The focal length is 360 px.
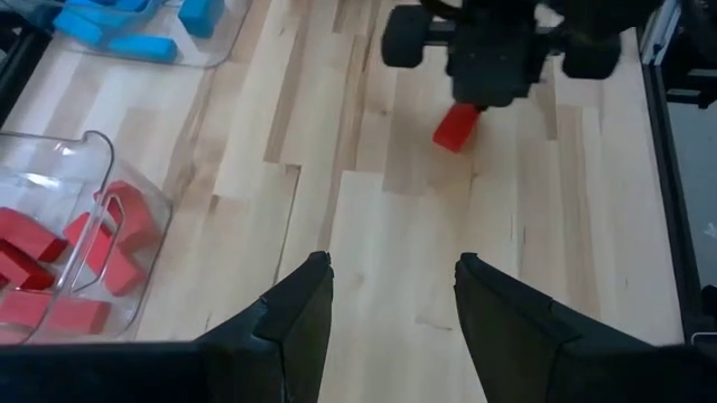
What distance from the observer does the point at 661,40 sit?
0.40m

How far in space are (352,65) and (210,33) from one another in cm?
18.5

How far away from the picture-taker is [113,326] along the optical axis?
0.33 metres

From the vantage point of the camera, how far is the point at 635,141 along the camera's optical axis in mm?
378

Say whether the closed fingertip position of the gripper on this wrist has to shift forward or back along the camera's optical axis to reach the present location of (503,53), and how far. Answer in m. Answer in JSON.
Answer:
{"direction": "forward", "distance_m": 0.143}

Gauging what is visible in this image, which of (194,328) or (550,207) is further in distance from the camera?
(550,207)

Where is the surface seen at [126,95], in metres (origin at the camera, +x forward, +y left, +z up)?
(0.427, 0.280, 0.130)

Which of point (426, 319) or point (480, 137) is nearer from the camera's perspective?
point (426, 319)

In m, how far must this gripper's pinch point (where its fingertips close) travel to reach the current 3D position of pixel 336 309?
0.24

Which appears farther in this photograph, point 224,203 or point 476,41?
point 224,203

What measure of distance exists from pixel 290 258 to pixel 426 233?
133 millimetres

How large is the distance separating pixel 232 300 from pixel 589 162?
0.38 m

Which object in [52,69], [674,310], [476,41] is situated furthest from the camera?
[52,69]

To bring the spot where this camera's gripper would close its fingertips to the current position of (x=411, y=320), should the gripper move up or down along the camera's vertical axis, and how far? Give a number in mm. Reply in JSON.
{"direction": "down", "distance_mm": 85}

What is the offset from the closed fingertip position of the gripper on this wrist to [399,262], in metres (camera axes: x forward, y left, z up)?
(0.234, -0.026, -0.035)

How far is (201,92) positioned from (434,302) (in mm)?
350

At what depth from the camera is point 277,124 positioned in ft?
1.32

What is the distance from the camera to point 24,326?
0.34 meters

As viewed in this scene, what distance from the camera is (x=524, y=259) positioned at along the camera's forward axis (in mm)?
340

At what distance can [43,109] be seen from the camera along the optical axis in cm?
42.5

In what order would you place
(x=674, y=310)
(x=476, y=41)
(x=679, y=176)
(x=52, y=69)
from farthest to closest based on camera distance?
1. (x=52, y=69)
2. (x=679, y=176)
3. (x=674, y=310)
4. (x=476, y=41)

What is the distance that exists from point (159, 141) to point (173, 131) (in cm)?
1.8

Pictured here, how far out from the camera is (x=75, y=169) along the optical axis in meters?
0.39

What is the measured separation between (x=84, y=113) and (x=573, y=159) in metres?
0.55

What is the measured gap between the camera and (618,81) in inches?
15.95

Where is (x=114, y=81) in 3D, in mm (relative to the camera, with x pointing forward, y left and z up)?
(436, 299, 150)

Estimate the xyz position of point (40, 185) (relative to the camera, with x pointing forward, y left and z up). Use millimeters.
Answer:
(389, 348, 21)
